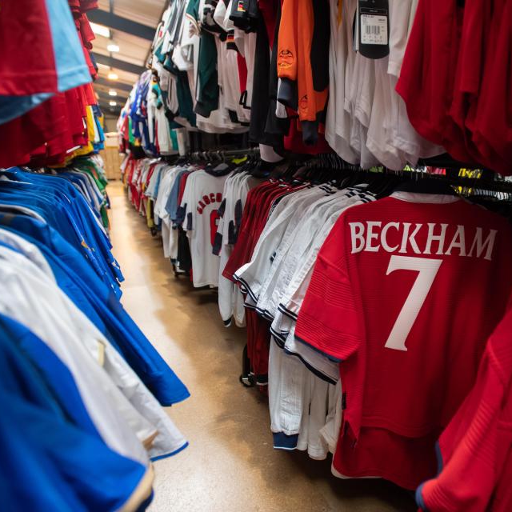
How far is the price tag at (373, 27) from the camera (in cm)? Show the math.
Edges: (374, 14), (374, 44)
Real size ≈ 8.1 cm
Apparent size = 44 − 14 = 30 px
Focal length ≈ 360 px
Depth = focal length × real size / apparent size = 360 × 8.1 / 30 = 97.2 cm
